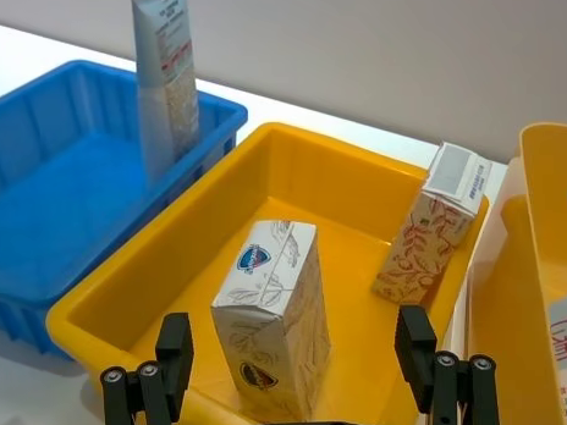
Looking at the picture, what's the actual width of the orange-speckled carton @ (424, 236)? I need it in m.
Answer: Roughly 0.034 meters.
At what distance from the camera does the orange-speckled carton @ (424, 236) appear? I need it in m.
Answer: I'd estimate 0.296 meters.
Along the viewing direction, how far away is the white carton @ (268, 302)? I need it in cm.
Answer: Maybe 20.5 centimeters.
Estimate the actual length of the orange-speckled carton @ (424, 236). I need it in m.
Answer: 0.111 meters, roughly.
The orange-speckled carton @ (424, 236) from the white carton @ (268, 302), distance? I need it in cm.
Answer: 13.5 centimeters
